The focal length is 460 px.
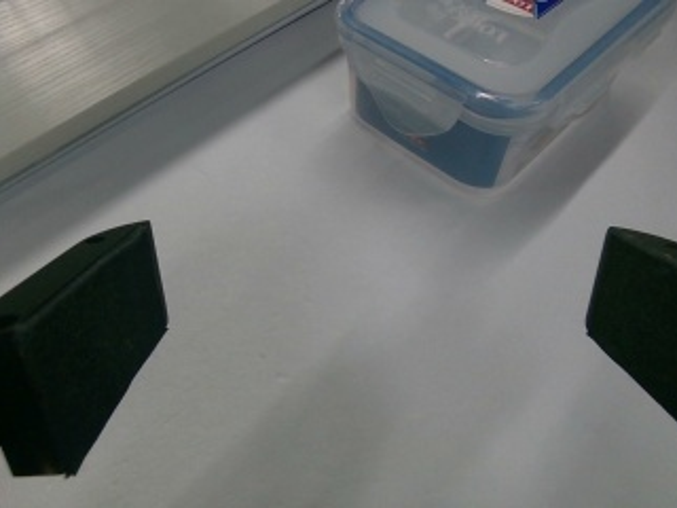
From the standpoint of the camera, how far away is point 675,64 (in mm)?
228

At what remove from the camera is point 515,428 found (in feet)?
0.453

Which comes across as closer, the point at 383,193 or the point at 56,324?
the point at 56,324

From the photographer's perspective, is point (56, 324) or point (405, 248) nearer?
point (56, 324)

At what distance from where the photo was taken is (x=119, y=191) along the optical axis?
195 millimetres

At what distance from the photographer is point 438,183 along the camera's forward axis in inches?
7.52

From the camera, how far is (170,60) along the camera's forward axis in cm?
21.8

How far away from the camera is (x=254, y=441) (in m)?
0.139

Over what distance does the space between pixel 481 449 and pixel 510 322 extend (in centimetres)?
4.4

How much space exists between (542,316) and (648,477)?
54 millimetres

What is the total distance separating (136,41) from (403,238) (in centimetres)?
16.8

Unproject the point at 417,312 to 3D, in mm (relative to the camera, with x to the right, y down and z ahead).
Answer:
(28, 20, 160)

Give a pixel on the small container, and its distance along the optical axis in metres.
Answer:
[500, 73], 0.150 metres

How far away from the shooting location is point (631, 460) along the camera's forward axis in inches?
5.20

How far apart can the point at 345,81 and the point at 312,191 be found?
72 millimetres

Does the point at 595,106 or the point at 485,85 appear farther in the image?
the point at 595,106

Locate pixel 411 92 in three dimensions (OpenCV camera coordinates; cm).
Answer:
(2.6, -5.8, 16.4)

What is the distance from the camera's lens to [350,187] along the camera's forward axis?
19.1cm
